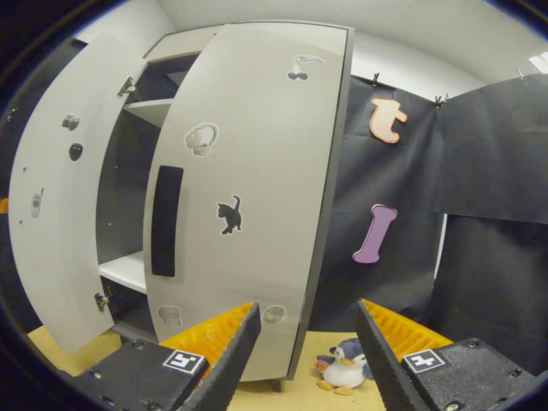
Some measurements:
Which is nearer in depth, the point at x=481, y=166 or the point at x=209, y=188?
The point at x=209, y=188
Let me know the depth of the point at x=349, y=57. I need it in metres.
0.331 m
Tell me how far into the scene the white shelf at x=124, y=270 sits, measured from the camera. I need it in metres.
0.433 m
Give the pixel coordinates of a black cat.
x=229, y=215
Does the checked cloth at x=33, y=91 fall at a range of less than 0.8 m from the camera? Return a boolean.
Not visible
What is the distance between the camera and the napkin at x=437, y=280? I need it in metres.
Not in frame
